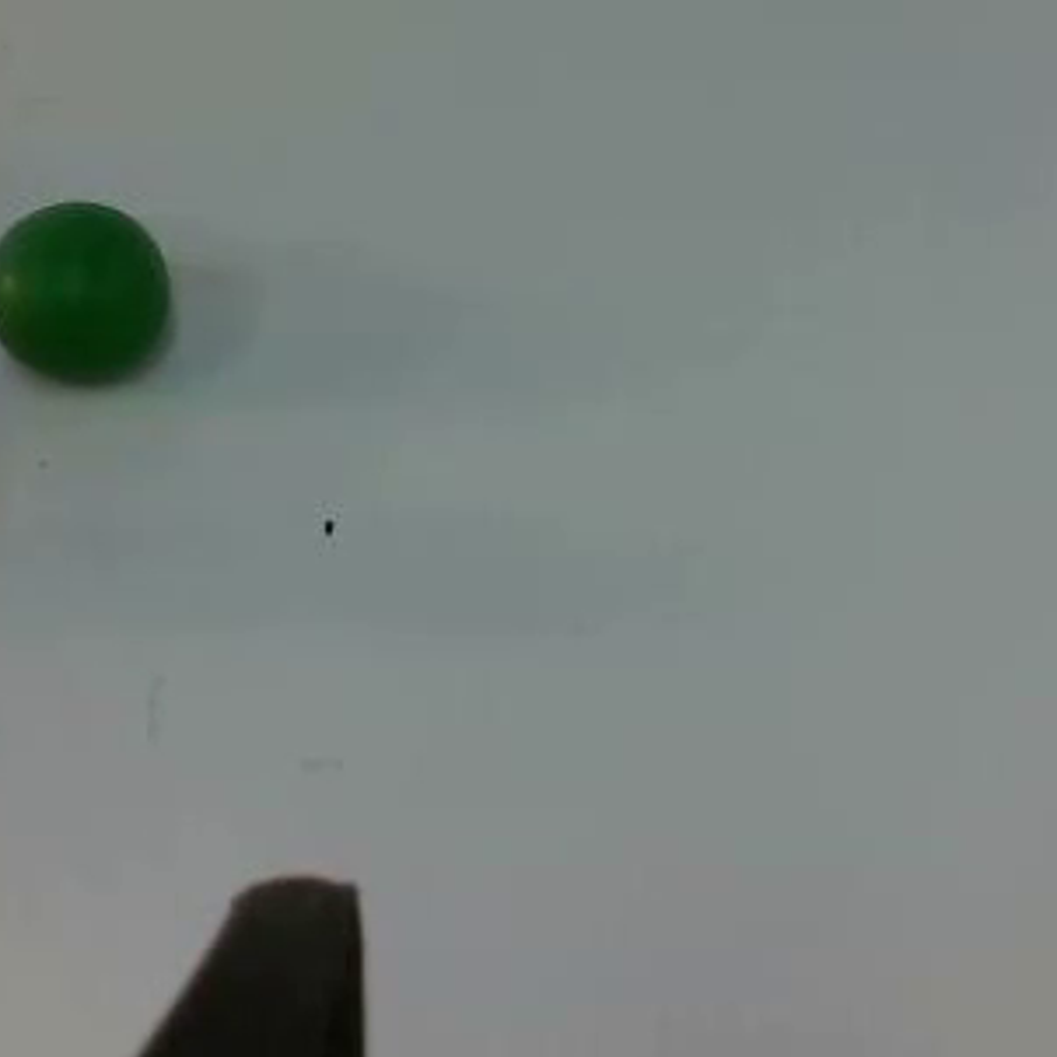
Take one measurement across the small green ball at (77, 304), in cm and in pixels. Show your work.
Actual span ≈ 4.1 cm
Opposite edges: (77, 204), (77, 379)
Span in the image = 379 - 204 = 175 px
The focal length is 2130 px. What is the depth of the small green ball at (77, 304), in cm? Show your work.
Depth = focal length × actual span / span in the image = 2130 × 4.1 / 175 = 49.9 cm
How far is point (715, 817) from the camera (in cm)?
43.8
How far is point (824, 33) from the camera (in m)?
0.597
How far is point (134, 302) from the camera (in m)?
0.503
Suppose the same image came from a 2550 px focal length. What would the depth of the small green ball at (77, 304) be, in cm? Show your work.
Depth = focal length × actual span / span in the image = 2550 × 4.1 / 175 = 59.7 cm
